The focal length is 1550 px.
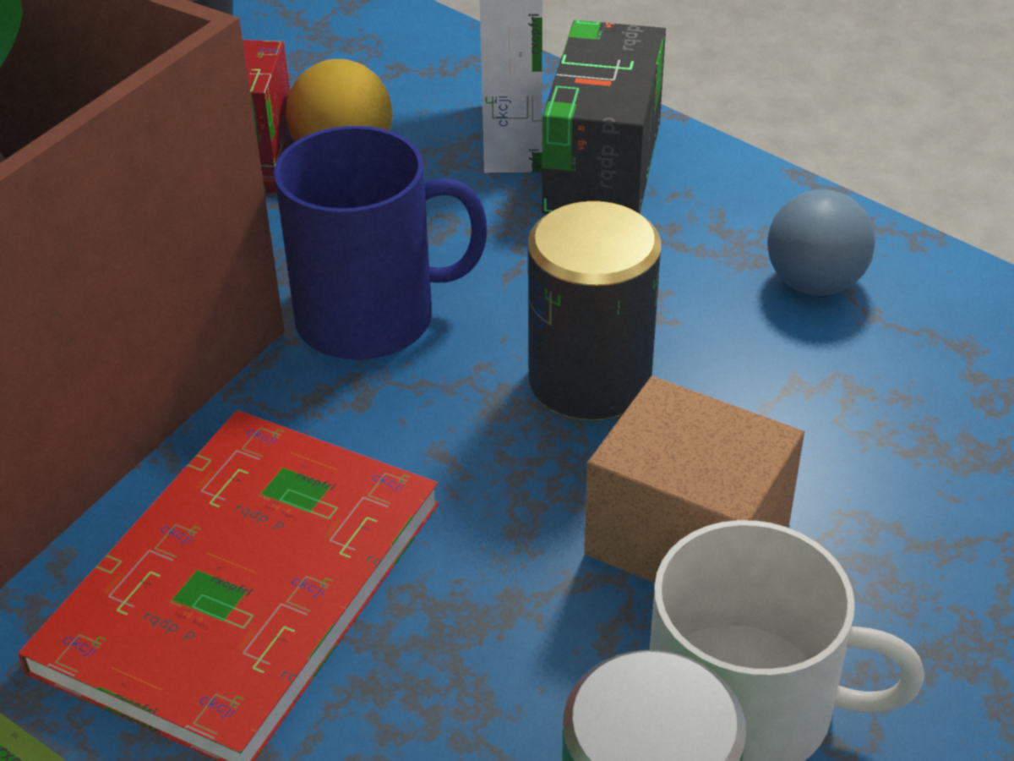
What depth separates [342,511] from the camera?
0.836 meters

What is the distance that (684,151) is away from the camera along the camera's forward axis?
3.653 ft

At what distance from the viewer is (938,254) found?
3.355 ft

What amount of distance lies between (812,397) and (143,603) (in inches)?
15.89

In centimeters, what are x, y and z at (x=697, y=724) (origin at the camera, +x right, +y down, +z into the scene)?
(7.7, 13.8, 62.3)

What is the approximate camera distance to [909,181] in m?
2.435

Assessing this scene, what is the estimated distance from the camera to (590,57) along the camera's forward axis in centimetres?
105.8

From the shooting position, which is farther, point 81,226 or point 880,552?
point 880,552

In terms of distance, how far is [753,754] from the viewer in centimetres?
71.8

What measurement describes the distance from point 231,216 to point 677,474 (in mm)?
298

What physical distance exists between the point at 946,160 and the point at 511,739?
76.26 inches

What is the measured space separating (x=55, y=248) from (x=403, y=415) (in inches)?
9.34

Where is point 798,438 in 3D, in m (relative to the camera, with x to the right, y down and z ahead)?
(0.150, 0.030, 0.797)

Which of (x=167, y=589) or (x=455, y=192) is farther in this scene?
(x=455, y=192)

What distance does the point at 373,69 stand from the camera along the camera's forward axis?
1201 mm

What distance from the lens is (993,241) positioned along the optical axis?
7.610 ft

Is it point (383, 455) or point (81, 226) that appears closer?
point (81, 226)
